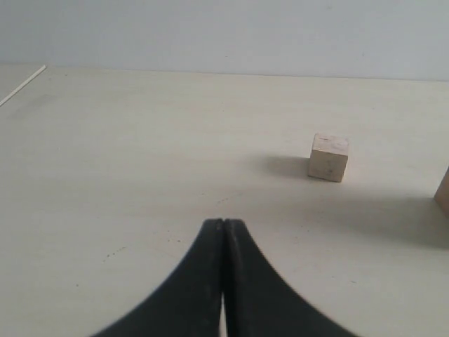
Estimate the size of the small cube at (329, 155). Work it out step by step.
Actual size ≈ 5.2 cm
Opposite edges: (325, 179), (333, 136)
Size in the image = √((333 - 325)² + (179 - 136)²) = 44 px
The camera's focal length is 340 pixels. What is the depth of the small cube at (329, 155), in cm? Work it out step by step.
Depth = focal length × actual size / size in the image = 340 × 5.2 / 44 = 40.2 cm
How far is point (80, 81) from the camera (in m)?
0.624
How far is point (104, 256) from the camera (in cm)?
32.0
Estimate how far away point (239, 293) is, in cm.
7.4
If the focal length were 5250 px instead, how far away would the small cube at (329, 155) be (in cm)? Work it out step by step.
Depth = focal length × actual size / size in the image = 5250 × 5.2 / 44 = 620.5 cm
